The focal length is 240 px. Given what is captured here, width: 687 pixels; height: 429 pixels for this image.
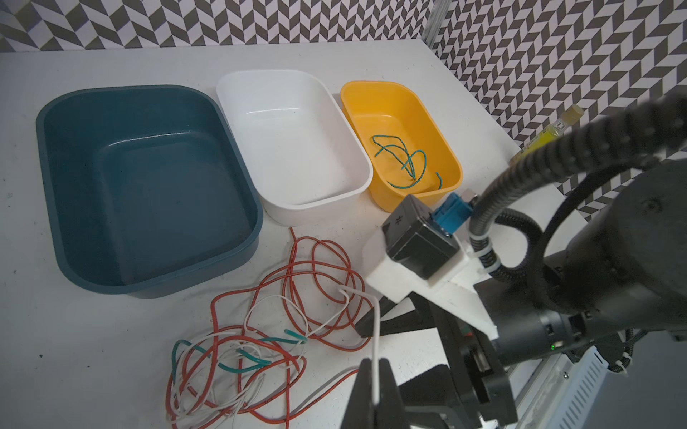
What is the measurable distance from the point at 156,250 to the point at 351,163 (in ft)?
0.907

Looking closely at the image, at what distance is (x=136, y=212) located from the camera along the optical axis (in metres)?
0.297

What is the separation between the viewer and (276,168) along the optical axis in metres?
0.385

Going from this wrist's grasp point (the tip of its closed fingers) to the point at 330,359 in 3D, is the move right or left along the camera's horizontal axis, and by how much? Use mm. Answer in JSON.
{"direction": "left", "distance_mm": 41}

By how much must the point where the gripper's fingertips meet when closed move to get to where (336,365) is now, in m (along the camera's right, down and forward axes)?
(-0.034, 0.102, 0.191)

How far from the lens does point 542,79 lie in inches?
23.17

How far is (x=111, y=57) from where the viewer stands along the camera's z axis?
0.405 meters

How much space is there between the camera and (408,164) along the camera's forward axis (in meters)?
0.467

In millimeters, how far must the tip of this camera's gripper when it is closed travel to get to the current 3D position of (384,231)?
62

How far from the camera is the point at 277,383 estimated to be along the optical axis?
10.23 inches

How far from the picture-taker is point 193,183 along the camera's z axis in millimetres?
334

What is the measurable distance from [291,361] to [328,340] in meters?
0.047

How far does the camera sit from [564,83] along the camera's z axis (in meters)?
0.560

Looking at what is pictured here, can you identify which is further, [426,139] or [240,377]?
[426,139]

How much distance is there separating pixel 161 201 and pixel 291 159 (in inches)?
7.26

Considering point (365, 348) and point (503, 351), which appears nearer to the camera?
point (503, 351)

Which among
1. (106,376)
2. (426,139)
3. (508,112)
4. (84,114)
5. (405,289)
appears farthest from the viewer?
(508,112)

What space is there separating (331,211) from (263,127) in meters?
0.200

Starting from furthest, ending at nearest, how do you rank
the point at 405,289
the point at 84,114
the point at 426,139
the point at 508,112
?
the point at 508,112 > the point at 426,139 > the point at 84,114 > the point at 405,289

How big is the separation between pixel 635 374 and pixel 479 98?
67.9 cm

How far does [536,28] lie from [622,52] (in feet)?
0.591

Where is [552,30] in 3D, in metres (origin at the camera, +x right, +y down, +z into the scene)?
(0.423, -0.423, 0.546)

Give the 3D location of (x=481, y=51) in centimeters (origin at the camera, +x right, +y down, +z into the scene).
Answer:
(32.4, -46.7, 67.3)

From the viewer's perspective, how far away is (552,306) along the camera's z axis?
0.136 metres

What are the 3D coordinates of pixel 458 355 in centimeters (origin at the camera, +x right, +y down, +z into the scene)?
(5.7, 7.2, 14.7)

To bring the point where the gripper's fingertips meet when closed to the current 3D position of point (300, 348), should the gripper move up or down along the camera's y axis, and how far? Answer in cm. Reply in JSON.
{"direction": "down", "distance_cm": 8.1}

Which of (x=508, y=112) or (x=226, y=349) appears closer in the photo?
(x=226, y=349)
